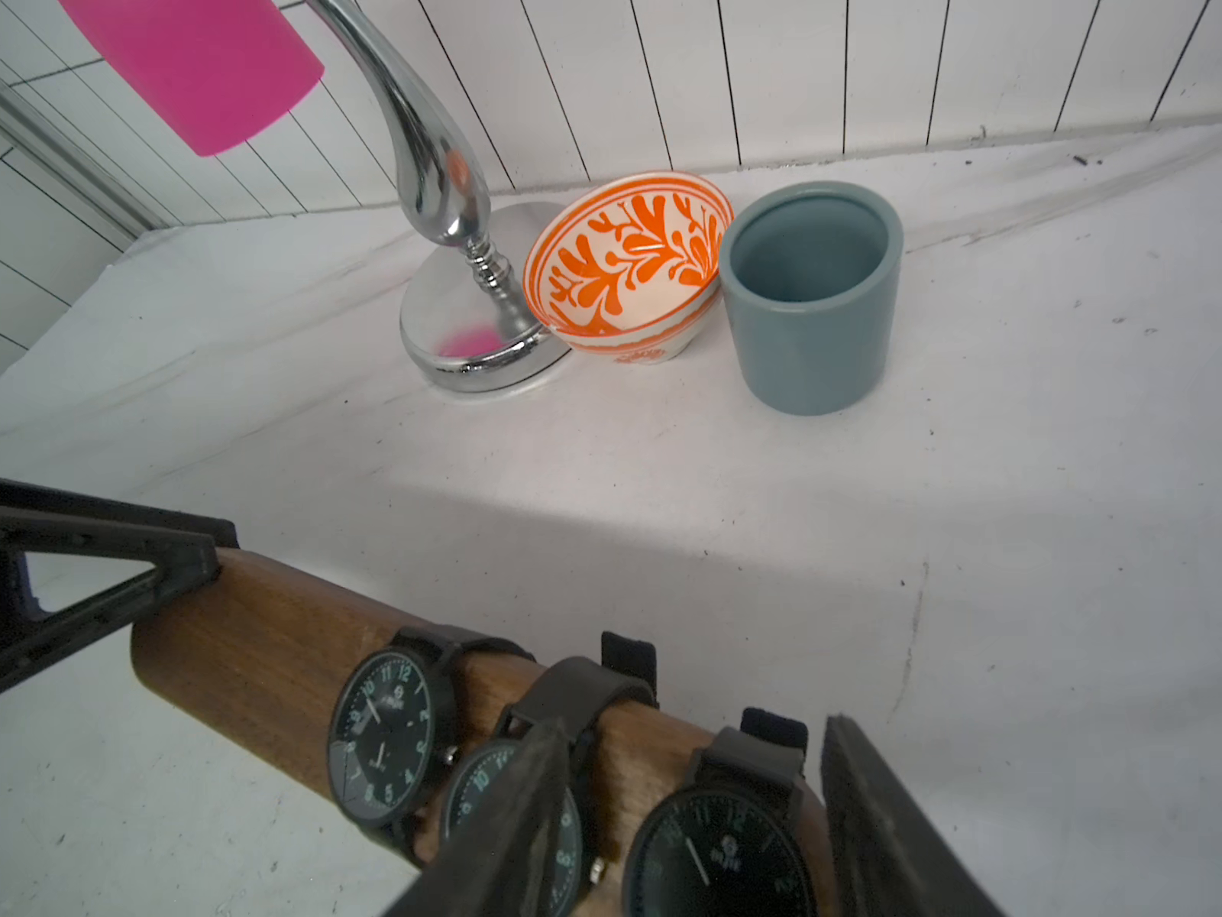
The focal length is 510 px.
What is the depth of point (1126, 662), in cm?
18.3
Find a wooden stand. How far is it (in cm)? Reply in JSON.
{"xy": [248, 654], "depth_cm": 16.9}
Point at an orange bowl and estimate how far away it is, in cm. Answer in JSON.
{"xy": [620, 278], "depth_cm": 31.4}
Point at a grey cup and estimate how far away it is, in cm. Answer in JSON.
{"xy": [813, 243], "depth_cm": 24.1}
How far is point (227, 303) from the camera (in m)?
0.459
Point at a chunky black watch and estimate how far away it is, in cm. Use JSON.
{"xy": [580, 685], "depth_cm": 13.8}
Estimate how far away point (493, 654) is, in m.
0.152
